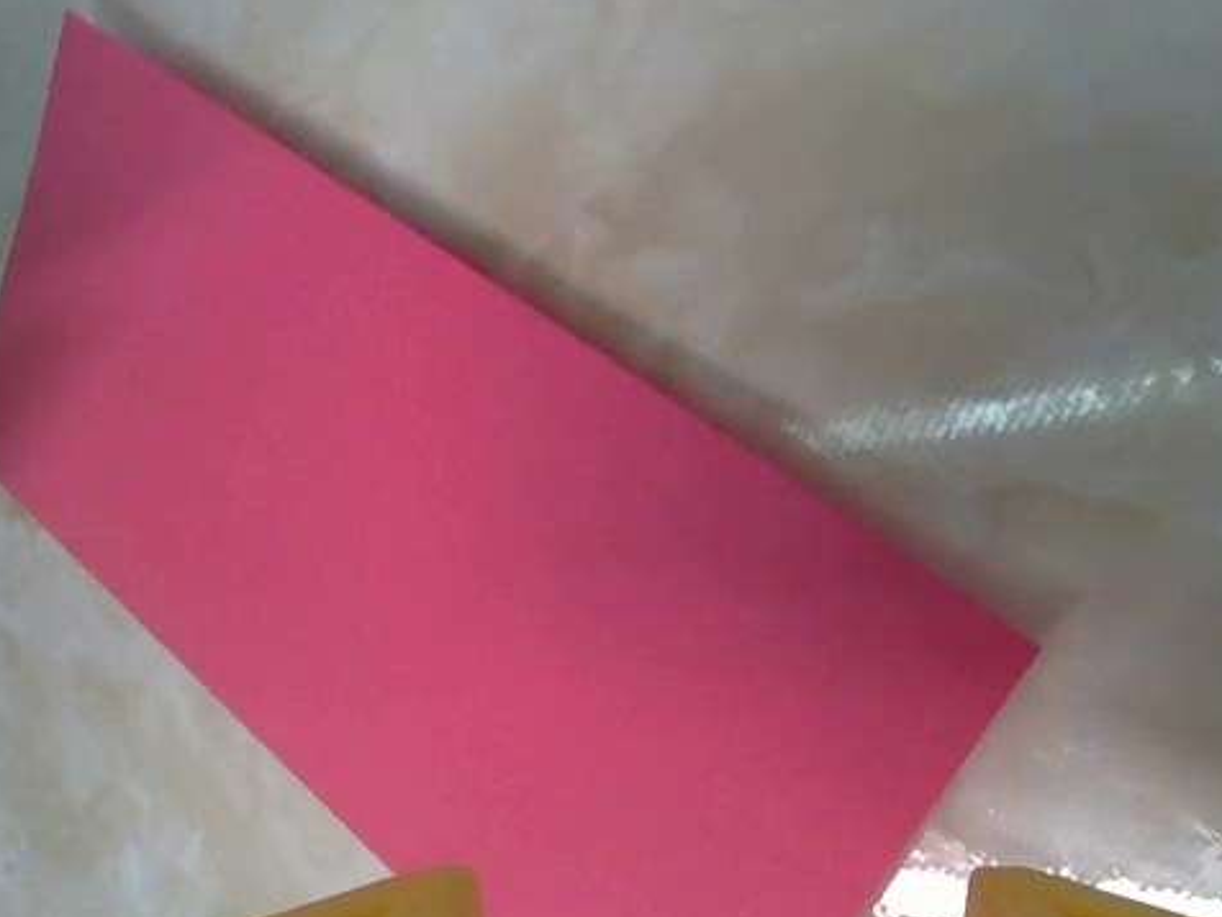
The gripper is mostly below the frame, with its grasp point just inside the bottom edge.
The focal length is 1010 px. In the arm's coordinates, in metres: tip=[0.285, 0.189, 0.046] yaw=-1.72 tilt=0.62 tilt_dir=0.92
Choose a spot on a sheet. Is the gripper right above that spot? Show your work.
Sheet: pixel (463, 599)
Going straight down, the gripper lands at: (882, 777)
Gap right in the image ~ -0.069 m
Gap up in the image ~ 0.015 m
Image right, in the arm's axes = (cos(yaw), sin(yaw)) = (cos(-1.72), sin(-1.72)) = (-0.149, -0.989)
Image up, in the arm's axes = (-sin(yaw), cos(yaw)) = (0.989, -0.149)
Move = gap right * image right + gap up * image up = -0.069 * (-0.149, -0.989) + 0.015 * (0.989, -0.149) = (0.025, 0.066) m
Goal = tip + move = (0.285, 0.189) + (0.025, 0.066) = (0.310, 0.255) m
Distance to move = sqrt(0.025**2 + 0.066**2) = 0.071 m
Lined up (within 0.02 m)? 0.071 >= 0.02, so no
